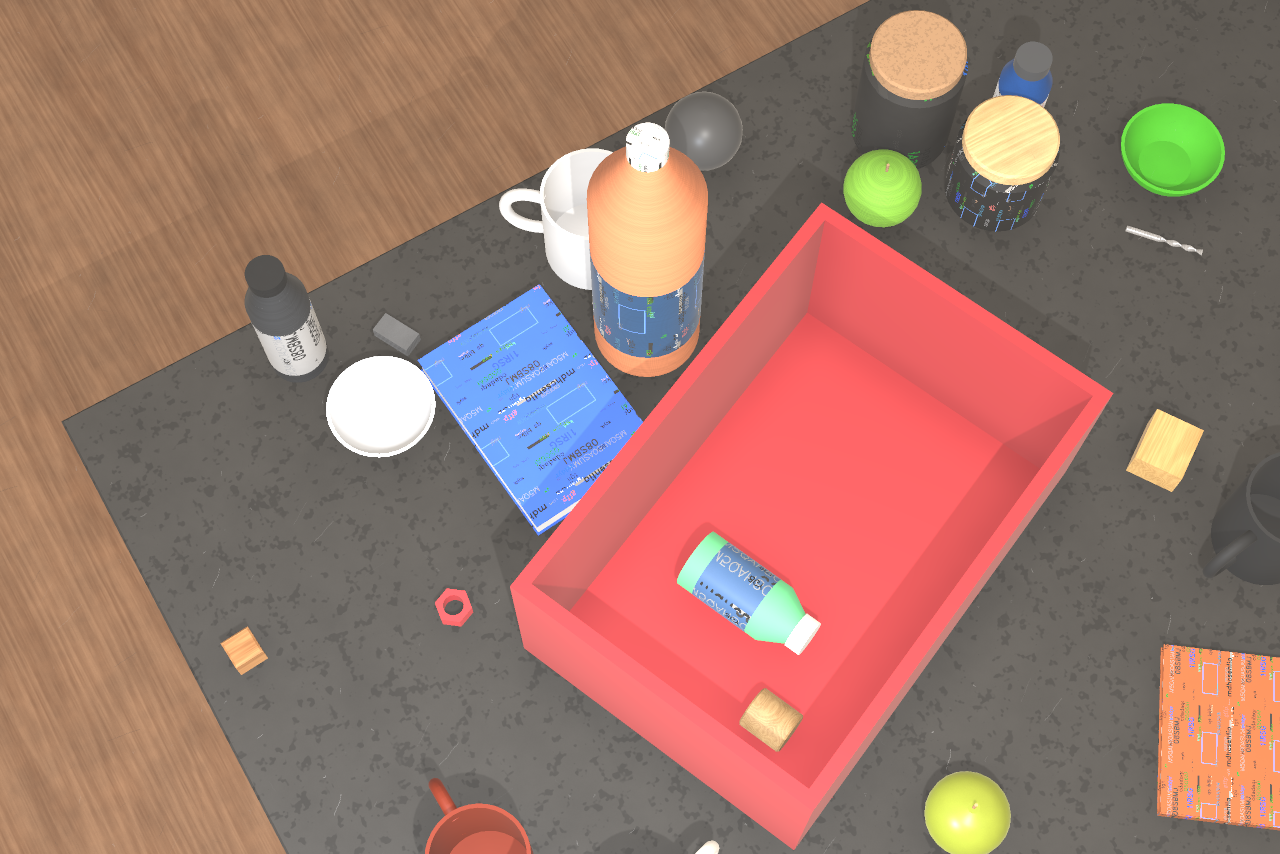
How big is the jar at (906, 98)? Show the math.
Actual size ~ 11.8 cm
Edge pixels: (892, 150), (930, 12)
Apparent size = sqrt((930 - 892)**2 + (150 - 12)**2) = 143 px
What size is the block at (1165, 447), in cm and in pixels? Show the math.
Actual size ~ 5.5 cm
Edge pixels: (1150, 481), (1179, 419)
Apparent size = sqrt((1179 - 1150)**2 + (481 - 419)**2) = 68 px
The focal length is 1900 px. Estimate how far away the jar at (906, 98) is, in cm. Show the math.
Distance = focal length * actual size / apparent size = 1900 * 11.8 / 143 = 156.8 cm
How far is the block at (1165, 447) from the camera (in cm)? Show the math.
Distance = focal length * actual size / apparent size = 1900 * 5.5 / 68 = 153.7 cm
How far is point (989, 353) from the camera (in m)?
1.43
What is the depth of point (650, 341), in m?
1.50
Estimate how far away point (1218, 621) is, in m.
1.50
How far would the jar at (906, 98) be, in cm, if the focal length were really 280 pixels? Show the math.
Distance = focal length * actual size / apparent size = 280 * 11.8 / 143 = 23.1 cm
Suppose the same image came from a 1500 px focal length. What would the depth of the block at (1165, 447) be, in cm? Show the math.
Distance = focal length * actual size / apparent size = 1500 * 5.5 / 68 = 121.3 cm
